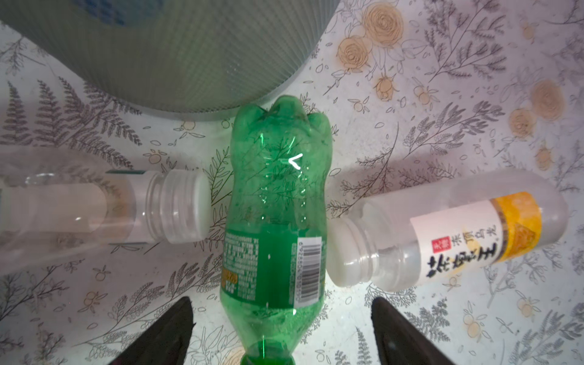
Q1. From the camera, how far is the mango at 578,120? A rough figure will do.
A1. No mango in view, so I can't say.

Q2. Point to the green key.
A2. I don't see a green key.

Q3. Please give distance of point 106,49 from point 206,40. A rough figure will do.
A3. approx. 4 centimeters

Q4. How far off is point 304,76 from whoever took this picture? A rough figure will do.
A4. approx. 17 centimeters

